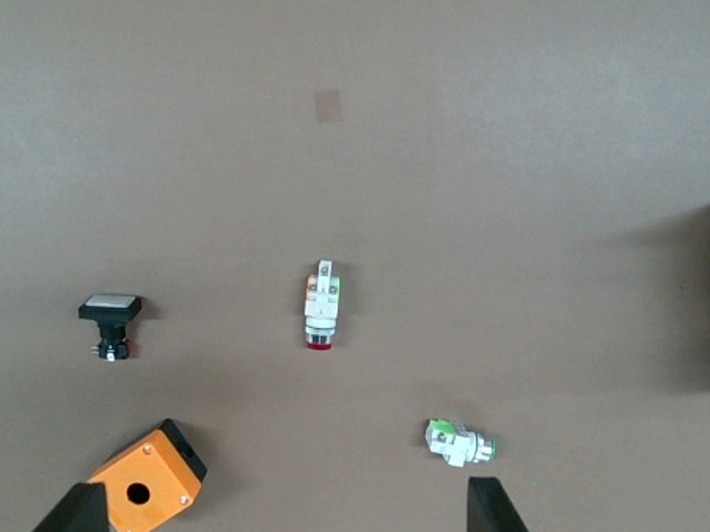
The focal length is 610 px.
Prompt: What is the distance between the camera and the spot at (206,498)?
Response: ~24 inches

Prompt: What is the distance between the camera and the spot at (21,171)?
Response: ~22 inches

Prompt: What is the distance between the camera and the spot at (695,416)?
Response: ~24 inches

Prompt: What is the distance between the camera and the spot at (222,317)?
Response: ~23 inches

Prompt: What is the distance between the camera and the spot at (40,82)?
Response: ~22 inches

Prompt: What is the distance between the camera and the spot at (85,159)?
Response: ~22 inches

